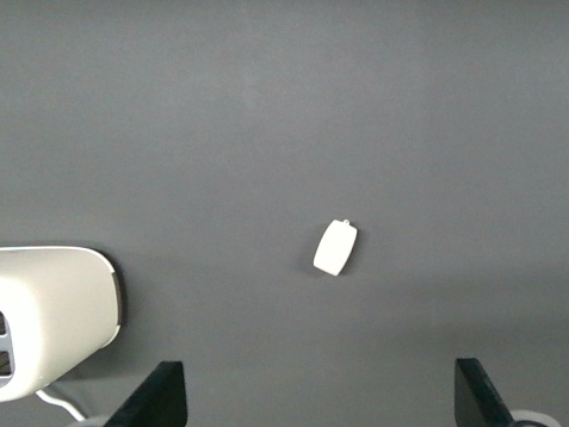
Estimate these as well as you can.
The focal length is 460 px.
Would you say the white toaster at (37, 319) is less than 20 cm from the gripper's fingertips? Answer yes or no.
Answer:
No
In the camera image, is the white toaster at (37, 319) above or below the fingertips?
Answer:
Above
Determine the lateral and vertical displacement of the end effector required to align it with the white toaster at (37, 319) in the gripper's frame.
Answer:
Left: 29.5 cm and down: 6.3 cm
